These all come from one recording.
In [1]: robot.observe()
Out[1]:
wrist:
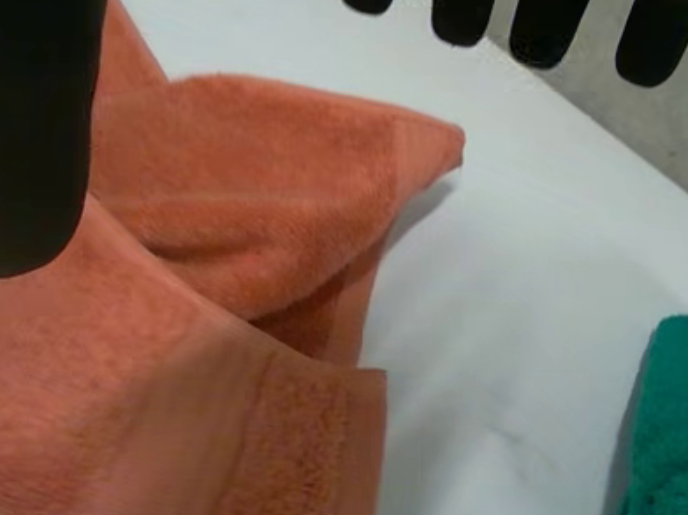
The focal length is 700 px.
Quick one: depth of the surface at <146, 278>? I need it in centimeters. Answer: around 24.2cm
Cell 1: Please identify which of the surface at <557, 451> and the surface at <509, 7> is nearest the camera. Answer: the surface at <557, 451>
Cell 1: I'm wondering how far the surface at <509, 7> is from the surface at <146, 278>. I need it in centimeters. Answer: around 49.0cm
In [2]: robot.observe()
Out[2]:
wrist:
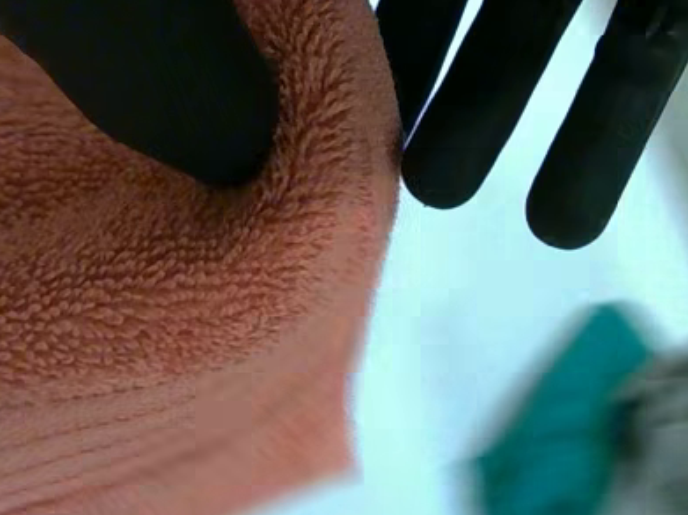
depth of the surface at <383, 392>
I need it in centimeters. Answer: around 31.1cm
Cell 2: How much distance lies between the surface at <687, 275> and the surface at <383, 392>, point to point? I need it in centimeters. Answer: around 43.0cm
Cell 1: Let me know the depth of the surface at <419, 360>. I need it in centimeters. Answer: around 31.0cm
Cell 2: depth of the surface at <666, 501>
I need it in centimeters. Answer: around 26.3cm
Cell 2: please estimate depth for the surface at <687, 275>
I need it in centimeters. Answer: around 62.1cm
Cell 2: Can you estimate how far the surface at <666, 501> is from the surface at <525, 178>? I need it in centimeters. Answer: around 24.0cm
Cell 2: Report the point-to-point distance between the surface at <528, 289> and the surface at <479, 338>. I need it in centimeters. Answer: around 6.7cm
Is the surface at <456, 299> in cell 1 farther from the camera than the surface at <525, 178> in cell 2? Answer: nope
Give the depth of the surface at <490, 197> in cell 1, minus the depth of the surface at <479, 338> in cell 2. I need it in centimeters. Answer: 5.9cm
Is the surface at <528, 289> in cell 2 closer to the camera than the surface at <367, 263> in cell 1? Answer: nope
